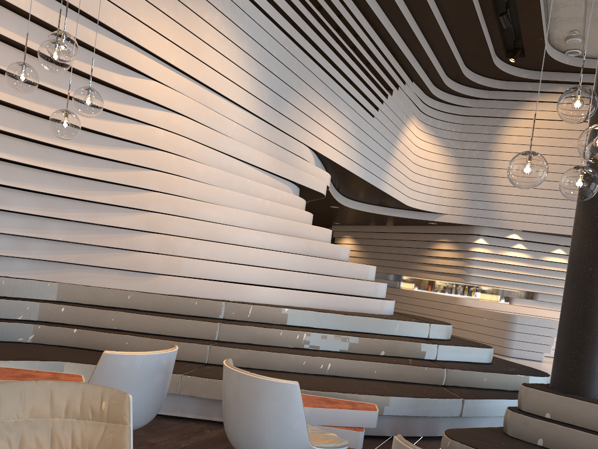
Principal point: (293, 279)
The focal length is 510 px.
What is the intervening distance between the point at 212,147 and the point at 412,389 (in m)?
2.95

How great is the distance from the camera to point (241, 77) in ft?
17.3

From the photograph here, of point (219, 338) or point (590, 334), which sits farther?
point (219, 338)

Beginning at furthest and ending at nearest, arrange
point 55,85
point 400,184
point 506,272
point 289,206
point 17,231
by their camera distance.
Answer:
point 506,272 > point 400,184 > point 289,206 > point 17,231 > point 55,85

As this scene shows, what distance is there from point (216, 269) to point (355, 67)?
4.50m

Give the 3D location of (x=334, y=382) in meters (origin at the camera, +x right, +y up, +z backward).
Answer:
(0.36, -0.87, -4.42)

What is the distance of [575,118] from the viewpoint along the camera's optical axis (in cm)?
235

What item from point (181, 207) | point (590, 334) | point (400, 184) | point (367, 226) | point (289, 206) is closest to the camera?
point (590, 334)

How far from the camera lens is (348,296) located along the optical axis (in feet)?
17.8

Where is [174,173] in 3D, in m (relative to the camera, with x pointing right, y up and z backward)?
(-1.06, 0.96, -4.62)

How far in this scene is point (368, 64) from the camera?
824 cm

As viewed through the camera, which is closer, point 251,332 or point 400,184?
point 251,332

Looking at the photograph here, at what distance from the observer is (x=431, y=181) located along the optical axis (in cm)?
1119

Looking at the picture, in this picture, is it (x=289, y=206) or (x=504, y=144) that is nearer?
(x=289, y=206)

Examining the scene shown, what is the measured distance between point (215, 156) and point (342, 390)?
2.57 meters

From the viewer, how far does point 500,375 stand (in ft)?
16.4

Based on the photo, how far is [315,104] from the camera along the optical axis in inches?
265

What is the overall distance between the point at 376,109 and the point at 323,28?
2148mm

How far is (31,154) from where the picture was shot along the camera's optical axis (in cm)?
388

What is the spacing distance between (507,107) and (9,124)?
33.3ft

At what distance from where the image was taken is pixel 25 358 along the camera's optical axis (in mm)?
3822

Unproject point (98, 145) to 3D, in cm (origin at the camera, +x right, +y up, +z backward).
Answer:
(-157, 109, -416)

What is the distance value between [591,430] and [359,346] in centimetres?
211
